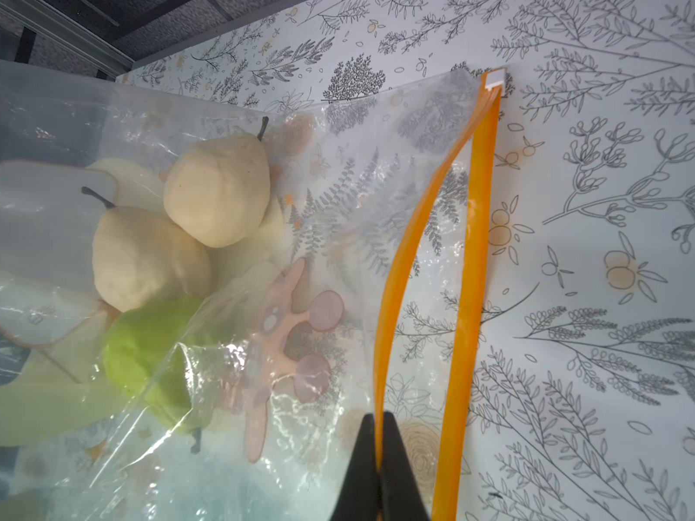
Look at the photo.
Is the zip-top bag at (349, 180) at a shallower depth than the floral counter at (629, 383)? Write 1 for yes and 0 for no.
0
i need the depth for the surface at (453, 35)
20.0 cm
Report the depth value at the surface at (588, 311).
13.3 cm
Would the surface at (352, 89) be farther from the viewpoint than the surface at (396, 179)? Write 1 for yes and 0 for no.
1
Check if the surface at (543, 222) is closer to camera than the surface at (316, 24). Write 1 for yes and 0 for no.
1
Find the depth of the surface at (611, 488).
11.9 cm
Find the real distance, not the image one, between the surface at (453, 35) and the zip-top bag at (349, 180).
11.9 cm
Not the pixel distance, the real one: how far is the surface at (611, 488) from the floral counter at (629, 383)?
4.4 cm
